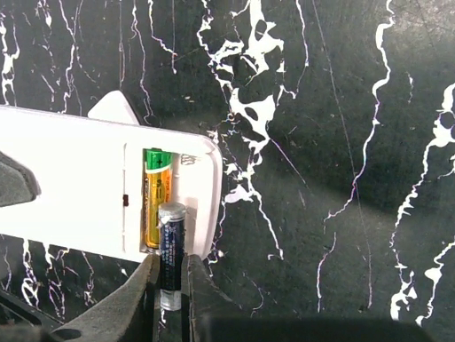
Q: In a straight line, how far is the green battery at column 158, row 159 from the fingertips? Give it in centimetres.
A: approx. 4.1 cm
